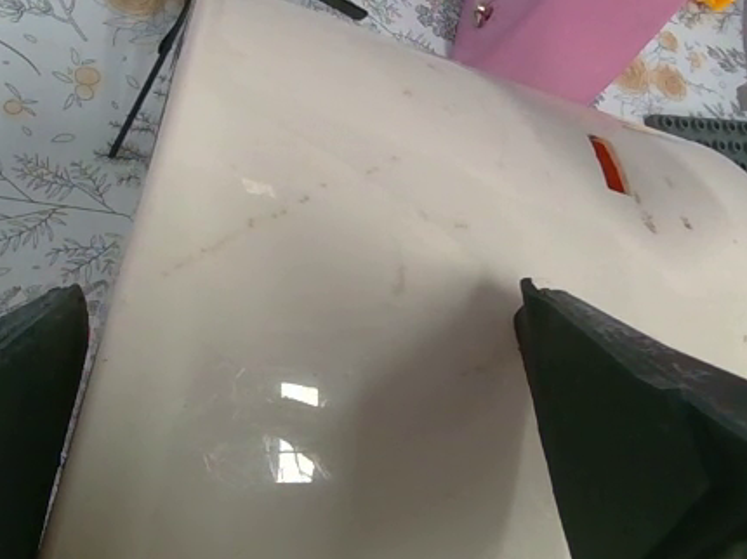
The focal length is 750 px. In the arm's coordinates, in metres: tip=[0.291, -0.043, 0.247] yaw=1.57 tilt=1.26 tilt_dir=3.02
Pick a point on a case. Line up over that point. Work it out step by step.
Case: at (362, 242)
Spot straight below the gripper: (308, 306)
Gap right in the image: about 0.004 m
Gap up in the image: about 0.008 m
Image right, in the arm's axes = (cos(yaw), sin(yaw)) = (cos(1.57), sin(1.57)) = (0.001, 1.000)
Image up, in the arm's axes = (-sin(yaw), cos(yaw)) = (-1.000, 0.001)
Move = gap right * image right + gap up * image up = 0.004 * (0.001, 1.000) + 0.008 * (-1.000, 0.001) = (-0.008, 0.004) m
New position = tip + move = (0.291, -0.043) + (-0.008, 0.004) = (0.283, -0.039) m
Distance to move = sqrt((-0.008)^2 + 0.004^2) = 0.009 m
Lined up already (within 0.02 m)? 0.009 < 0.02, so yes
